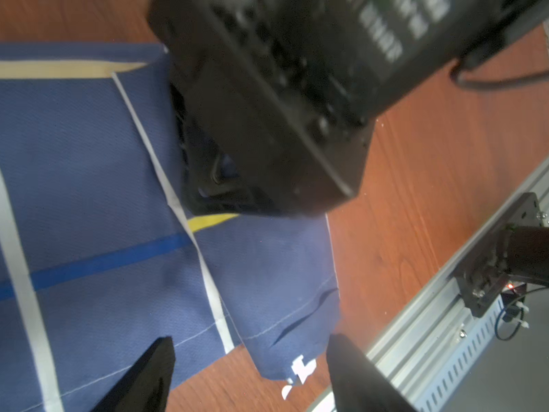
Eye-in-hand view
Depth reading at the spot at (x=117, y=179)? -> 13.7 cm
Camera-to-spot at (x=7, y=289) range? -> 11.3 cm
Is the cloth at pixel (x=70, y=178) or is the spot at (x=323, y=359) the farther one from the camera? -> the spot at (x=323, y=359)
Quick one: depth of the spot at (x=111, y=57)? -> 13.2 cm
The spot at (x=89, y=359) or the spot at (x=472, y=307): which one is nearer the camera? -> the spot at (x=89, y=359)
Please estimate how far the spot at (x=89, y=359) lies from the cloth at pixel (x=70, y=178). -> 10.4 cm
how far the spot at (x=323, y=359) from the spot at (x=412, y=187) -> 19.3 cm
